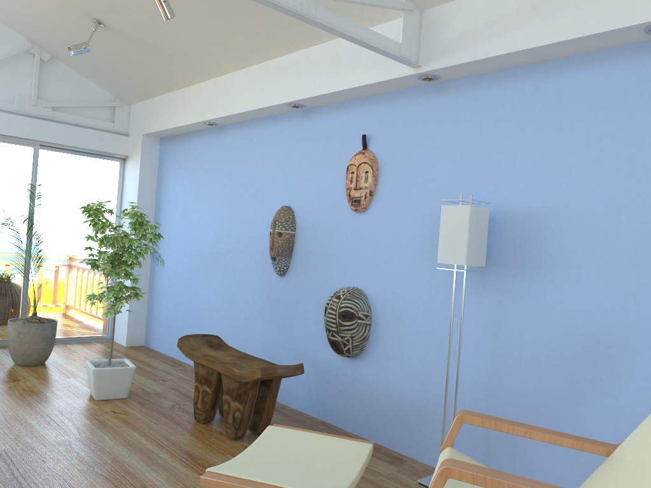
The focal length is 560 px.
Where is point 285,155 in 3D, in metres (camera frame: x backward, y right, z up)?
(-4.35, -0.31, 0.68)

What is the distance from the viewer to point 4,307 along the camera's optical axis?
5384mm

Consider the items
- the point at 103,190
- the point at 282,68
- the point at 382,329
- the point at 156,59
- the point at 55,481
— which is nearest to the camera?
the point at 55,481

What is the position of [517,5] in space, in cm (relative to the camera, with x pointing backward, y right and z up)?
(-273, 93, 115)

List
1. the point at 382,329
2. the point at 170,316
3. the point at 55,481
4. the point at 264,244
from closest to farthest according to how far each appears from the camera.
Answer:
the point at 55,481 < the point at 382,329 < the point at 264,244 < the point at 170,316

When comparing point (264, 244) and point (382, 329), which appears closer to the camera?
point (382, 329)

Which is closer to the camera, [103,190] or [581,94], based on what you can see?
[581,94]

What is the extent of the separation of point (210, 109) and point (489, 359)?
3.17 meters

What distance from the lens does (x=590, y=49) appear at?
8.60 ft

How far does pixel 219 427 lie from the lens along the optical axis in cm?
355

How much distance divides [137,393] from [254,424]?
47.0 inches

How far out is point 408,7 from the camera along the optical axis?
3.07 meters

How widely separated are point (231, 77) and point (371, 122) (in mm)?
1532

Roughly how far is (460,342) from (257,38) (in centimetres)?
254

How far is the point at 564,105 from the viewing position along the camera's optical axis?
273 cm

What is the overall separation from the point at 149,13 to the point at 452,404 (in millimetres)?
3460

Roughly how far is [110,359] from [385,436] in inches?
79.9

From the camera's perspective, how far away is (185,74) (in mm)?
4942

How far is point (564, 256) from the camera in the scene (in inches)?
106

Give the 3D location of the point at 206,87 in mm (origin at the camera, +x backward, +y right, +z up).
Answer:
(-4899, -1030, 1362)

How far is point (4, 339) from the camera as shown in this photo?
5.40 m

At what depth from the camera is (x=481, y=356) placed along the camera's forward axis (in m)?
2.98

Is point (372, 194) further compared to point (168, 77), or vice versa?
point (168, 77)
